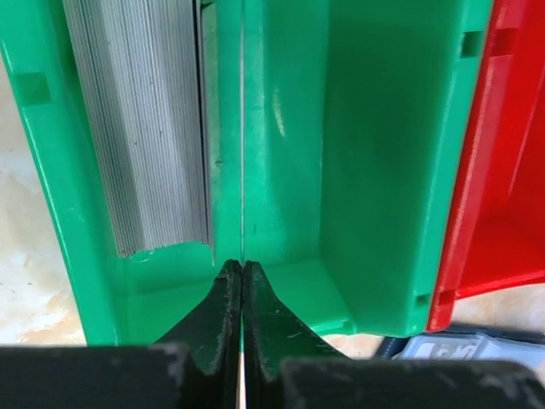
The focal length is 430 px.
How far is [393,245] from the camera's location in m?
0.162

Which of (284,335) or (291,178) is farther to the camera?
(291,178)

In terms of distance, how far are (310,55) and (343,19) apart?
0.021 meters

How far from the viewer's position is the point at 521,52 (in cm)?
22.0

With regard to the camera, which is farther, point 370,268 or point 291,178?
point 291,178

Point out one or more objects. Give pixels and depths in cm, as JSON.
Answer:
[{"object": "thin card", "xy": [241, 126], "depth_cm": 19.1}, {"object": "grey card", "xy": [137, 116], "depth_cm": 12.1}]

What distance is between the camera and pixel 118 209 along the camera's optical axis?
0.132m

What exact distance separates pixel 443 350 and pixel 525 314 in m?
0.079

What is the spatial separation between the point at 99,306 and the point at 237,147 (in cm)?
9.9

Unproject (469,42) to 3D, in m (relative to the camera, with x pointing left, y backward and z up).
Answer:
(-0.052, -0.120, 0.043)

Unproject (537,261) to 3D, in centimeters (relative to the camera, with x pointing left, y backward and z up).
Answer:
(-14.2, -24.1, -3.1)

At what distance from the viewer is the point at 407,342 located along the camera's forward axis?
0.946 feet

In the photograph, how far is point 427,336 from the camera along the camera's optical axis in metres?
0.288

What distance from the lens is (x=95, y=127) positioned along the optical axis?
119 millimetres

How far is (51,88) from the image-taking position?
0.304ft

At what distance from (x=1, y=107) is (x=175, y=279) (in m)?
0.107

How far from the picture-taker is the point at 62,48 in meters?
0.097

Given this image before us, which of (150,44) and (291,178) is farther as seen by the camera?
(291,178)
